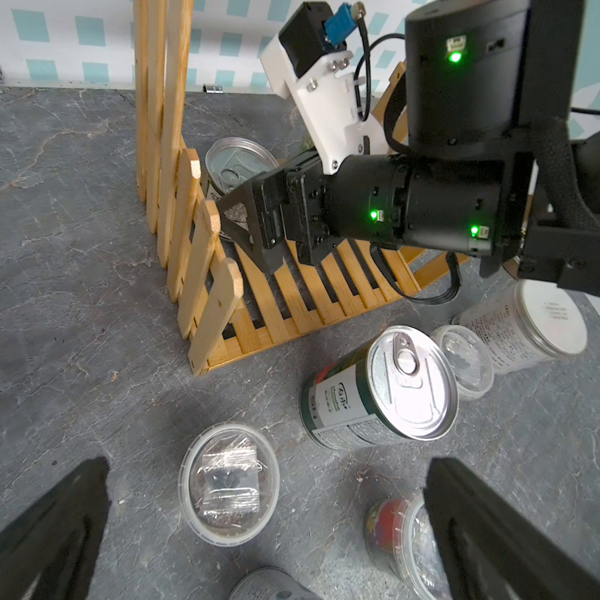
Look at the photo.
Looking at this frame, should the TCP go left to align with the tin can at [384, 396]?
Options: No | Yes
No
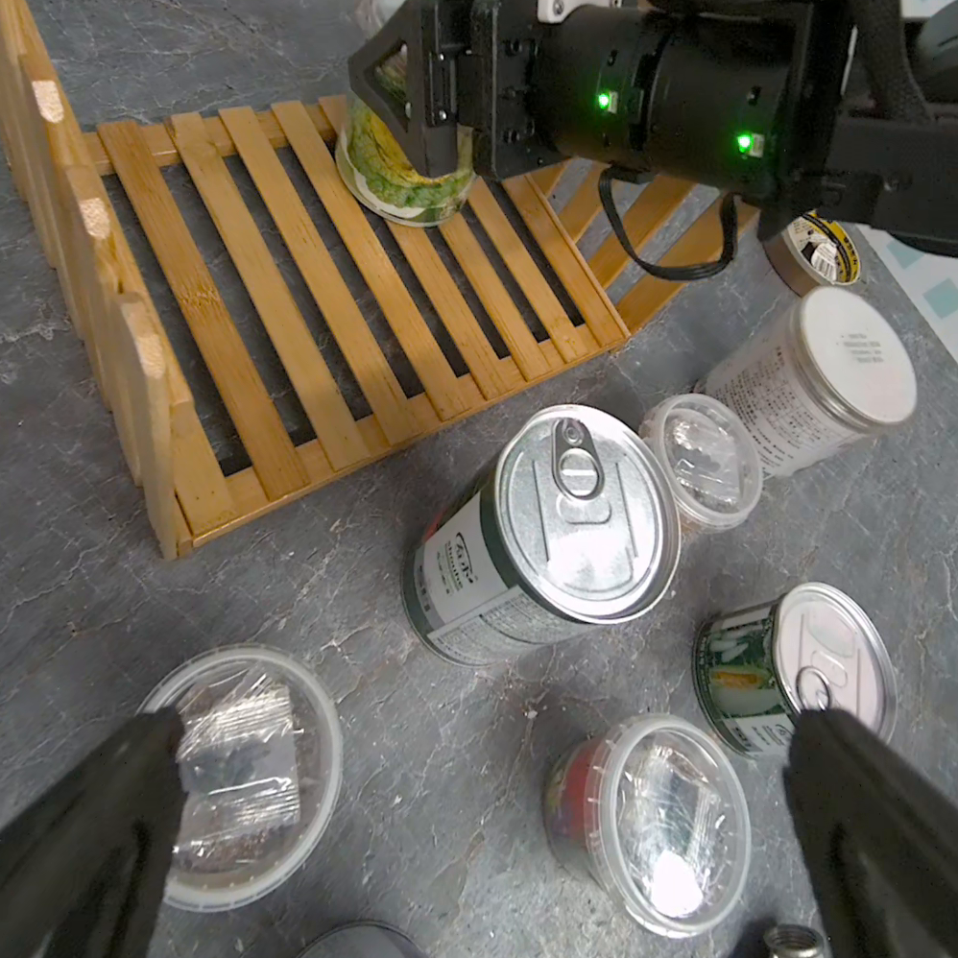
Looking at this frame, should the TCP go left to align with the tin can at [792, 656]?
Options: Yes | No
No
